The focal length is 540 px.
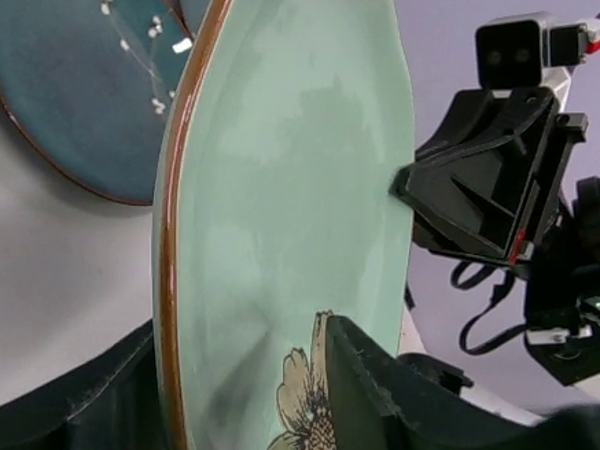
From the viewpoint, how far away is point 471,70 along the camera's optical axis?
0.666 m

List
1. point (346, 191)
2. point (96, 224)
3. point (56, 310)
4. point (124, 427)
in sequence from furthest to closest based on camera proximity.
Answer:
point (96, 224) → point (56, 310) → point (346, 191) → point (124, 427)

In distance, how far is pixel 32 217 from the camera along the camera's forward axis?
0.347m

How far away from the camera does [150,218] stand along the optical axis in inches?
17.09

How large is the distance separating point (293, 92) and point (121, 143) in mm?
294

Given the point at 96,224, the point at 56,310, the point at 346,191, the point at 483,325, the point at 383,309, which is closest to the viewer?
the point at 346,191

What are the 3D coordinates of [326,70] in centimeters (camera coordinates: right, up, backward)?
(0.8, 5.0, -18.0)

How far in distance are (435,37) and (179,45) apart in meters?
0.331

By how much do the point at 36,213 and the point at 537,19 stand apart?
33.4cm

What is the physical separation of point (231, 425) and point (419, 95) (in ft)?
2.076

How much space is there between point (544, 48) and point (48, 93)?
0.323 meters

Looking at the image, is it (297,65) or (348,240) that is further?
(348,240)

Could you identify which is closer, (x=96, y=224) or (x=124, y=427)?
(x=124, y=427)

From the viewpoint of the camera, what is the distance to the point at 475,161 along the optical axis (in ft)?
0.917

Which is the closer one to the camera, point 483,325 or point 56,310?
point 56,310

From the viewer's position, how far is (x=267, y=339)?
151 millimetres

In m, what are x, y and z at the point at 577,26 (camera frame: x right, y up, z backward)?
(0.160, 0.114, -0.325)

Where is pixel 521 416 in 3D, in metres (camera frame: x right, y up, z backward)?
(0.204, -0.177, -0.491)

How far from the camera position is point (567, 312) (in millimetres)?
369

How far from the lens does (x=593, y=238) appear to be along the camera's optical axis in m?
0.345

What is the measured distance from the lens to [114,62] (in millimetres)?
437

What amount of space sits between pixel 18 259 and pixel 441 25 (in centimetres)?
54.3

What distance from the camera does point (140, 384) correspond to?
106mm
